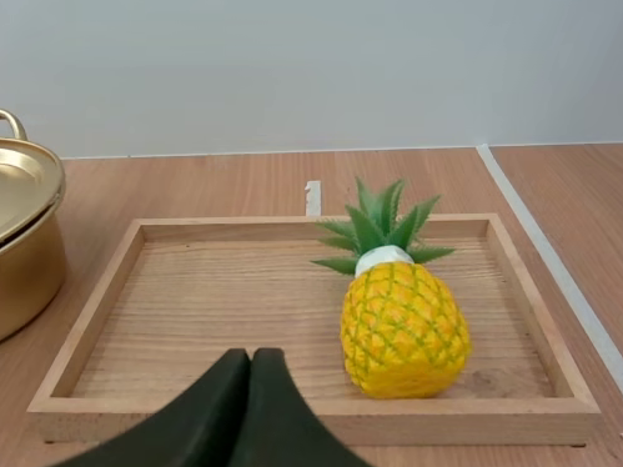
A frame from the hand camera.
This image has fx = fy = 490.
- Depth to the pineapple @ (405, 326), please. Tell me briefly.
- Seen from the camera, the pineapple @ (405, 326) lies at a depth of 205 millimetres.
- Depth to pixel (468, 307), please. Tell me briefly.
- Seen from the camera, pixel (468, 307) lies at a depth of 287 millimetres.
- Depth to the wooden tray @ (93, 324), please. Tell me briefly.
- Seen from the camera, the wooden tray @ (93, 324) lies at a depth of 273 millimetres.
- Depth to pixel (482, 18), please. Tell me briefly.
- Seen from the camera, pixel (482, 18) lies at a depth of 399 millimetres.
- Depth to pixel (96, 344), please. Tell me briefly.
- Seen from the camera, pixel (96, 344) lies at a depth of 274 millimetres.
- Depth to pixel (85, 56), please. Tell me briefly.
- Seen from the camera, pixel (85, 56) lies at a depth of 423 millimetres.
